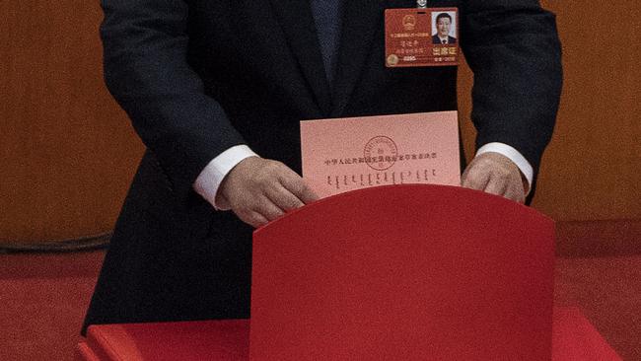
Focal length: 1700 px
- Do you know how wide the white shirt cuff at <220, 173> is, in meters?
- Roughly 0.082 meters.
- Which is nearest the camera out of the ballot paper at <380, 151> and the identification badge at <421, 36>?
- The ballot paper.
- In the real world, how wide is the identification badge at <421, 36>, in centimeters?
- I'd say 9.7 centimeters.
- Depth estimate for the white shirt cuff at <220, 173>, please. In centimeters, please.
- I'd say 209.5 centimeters.
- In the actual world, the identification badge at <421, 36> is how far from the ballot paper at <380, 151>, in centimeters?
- About 37.9 centimeters apart.
